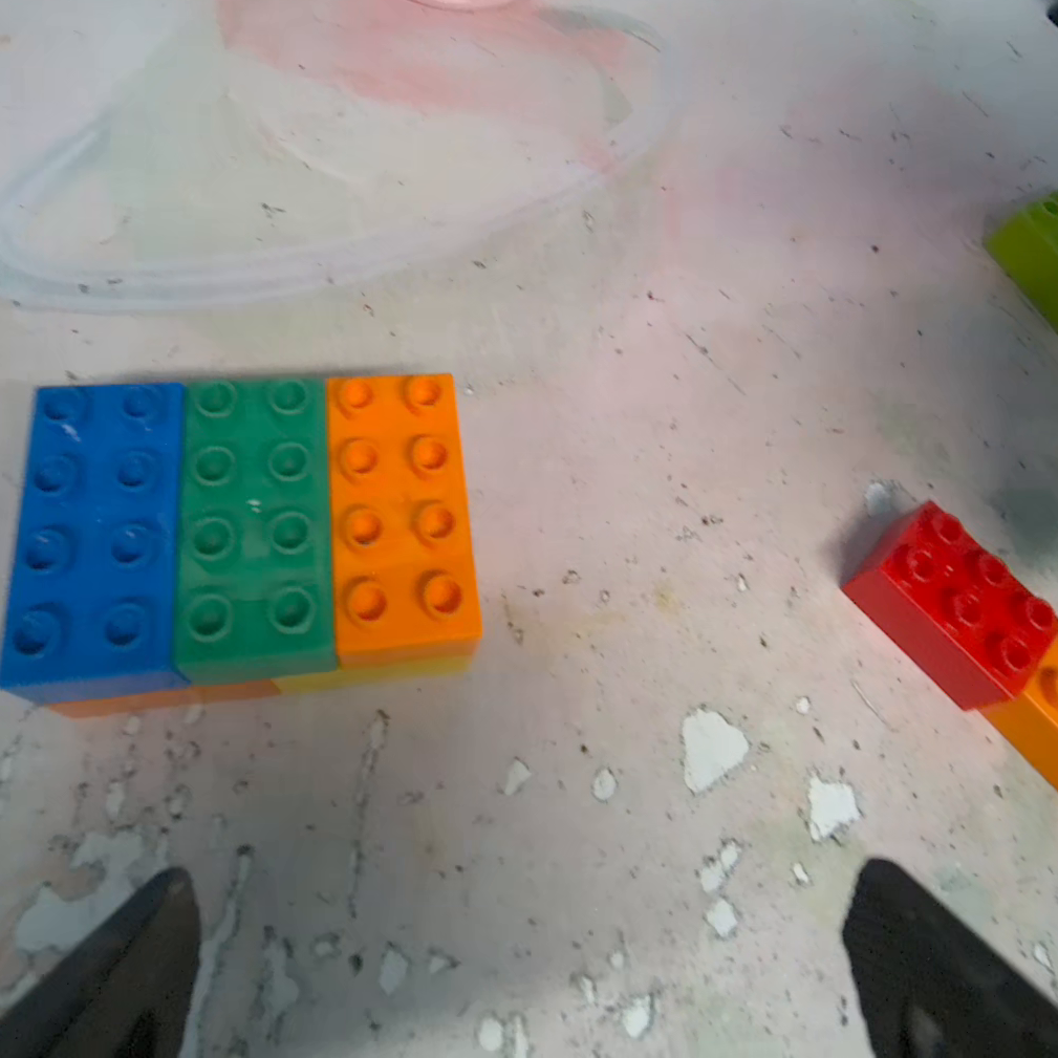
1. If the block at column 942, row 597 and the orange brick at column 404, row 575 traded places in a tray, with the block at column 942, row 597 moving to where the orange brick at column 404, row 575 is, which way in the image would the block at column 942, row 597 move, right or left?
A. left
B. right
A
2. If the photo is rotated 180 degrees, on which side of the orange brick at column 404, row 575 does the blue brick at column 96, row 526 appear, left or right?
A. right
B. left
A
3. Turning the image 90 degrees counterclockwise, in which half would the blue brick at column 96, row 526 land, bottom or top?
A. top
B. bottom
B
